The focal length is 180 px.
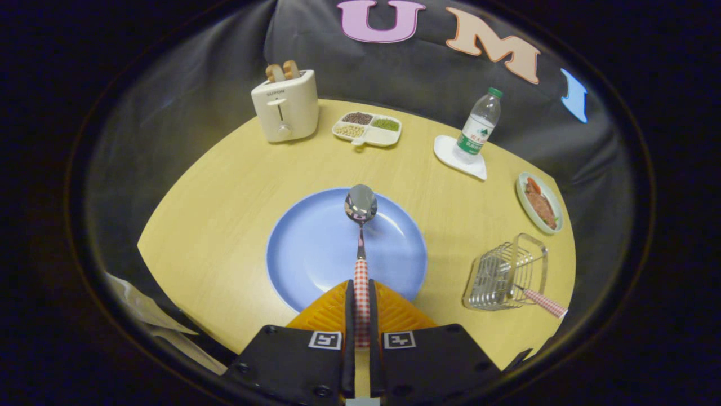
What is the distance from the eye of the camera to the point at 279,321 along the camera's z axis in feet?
0.633

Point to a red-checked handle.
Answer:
[545,302]

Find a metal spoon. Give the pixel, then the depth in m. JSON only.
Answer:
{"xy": [360, 203], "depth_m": 0.219}

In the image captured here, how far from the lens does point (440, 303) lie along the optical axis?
22.0 centimetres

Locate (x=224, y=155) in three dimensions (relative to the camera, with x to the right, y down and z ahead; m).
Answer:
(-0.381, -0.171, 0.372)

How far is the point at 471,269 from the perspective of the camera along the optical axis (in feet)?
0.820

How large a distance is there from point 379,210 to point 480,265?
187 millimetres

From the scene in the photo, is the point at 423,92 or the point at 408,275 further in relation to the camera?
the point at 423,92

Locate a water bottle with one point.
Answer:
[479, 126]

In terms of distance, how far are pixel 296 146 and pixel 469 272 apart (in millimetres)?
459

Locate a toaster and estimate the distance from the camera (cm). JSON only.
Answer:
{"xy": [285, 105], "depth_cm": 29.7}

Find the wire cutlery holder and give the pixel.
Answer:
(503,275)

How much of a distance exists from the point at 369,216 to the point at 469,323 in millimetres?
247

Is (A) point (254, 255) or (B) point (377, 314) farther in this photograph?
(A) point (254, 255)

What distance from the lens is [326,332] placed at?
66mm

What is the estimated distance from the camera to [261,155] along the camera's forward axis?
369mm

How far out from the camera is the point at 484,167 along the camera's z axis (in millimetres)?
383

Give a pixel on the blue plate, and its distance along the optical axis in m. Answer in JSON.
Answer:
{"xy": [304, 247], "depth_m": 0.247}

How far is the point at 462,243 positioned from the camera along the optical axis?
0.276m

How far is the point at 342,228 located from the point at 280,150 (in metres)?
0.275

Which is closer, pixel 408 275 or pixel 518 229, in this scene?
pixel 408 275

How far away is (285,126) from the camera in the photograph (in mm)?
346

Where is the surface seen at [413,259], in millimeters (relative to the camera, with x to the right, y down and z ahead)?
(67, 77, 241)
